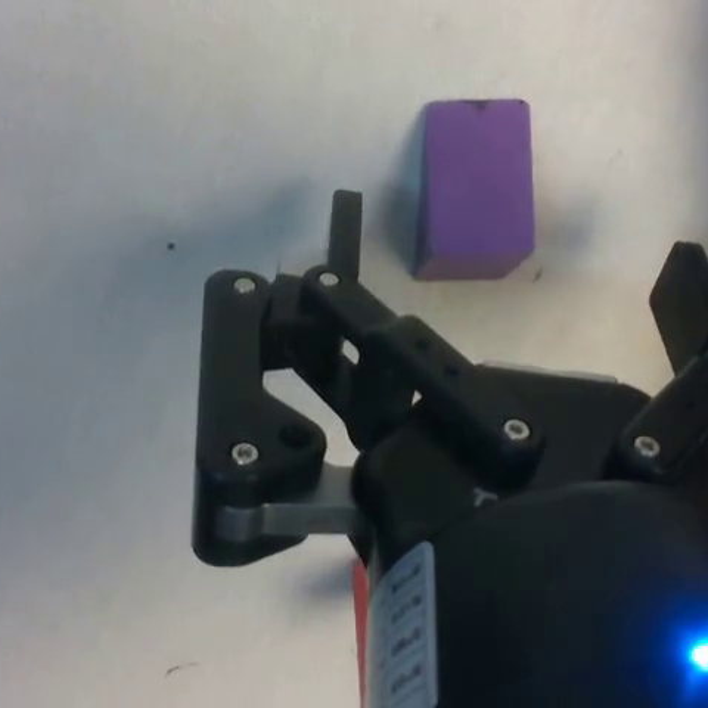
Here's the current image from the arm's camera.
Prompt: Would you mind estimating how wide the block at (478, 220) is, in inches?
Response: 1.2 in

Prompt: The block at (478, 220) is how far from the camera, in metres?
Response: 0.248 m

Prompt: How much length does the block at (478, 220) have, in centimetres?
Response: 5.2 cm

